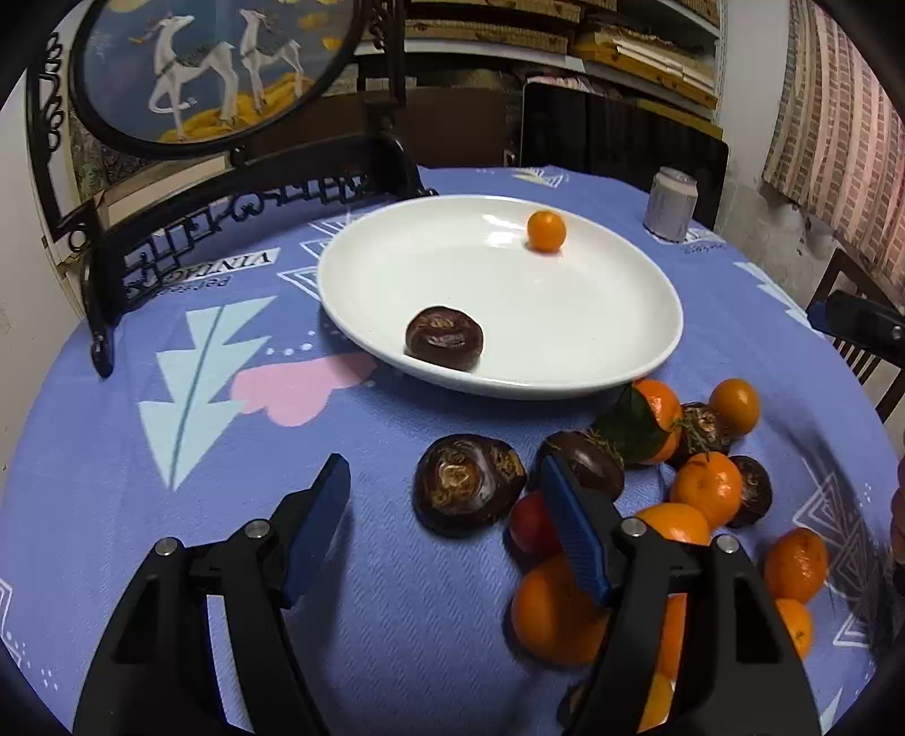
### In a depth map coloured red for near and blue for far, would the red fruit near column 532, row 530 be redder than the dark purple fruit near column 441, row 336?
Yes

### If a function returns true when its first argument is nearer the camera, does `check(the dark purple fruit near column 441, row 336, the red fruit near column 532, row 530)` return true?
No

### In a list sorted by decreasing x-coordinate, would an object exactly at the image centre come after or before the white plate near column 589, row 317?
After

